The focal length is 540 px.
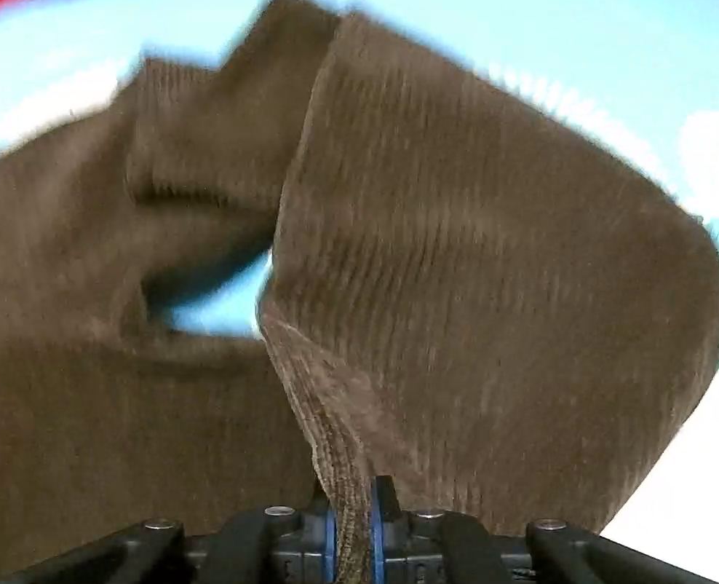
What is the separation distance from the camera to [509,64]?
452 millimetres

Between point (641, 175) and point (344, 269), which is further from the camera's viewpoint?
point (641, 175)

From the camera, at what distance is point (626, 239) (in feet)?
0.827

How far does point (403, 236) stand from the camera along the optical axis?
0.230 meters

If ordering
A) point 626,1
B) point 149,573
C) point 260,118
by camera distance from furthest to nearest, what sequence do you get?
point 626,1 > point 260,118 > point 149,573

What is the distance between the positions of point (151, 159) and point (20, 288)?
0.364ft

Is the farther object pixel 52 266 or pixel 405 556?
pixel 52 266

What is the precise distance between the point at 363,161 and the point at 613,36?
439 mm

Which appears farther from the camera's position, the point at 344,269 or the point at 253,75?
the point at 253,75

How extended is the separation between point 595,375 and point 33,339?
0.264 meters

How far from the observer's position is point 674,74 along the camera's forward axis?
483mm

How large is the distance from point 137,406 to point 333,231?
0.376 feet

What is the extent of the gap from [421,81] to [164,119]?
0.167m

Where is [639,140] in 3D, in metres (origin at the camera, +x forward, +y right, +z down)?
(0.397, 0.229, -0.132)

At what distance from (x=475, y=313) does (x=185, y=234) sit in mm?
167

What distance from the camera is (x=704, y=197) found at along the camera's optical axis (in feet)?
1.183

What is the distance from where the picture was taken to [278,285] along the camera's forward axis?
8.61 inches

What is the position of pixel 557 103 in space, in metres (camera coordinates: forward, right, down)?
(0.418, 0.164, -0.162)

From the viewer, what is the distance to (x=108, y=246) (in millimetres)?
291

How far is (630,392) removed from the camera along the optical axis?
0.693 ft

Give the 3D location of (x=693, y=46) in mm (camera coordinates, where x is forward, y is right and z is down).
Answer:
(541, 413, -323)

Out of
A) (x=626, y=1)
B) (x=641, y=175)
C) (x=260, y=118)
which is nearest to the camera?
(x=641, y=175)

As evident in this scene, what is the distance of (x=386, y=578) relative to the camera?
0.287 feet
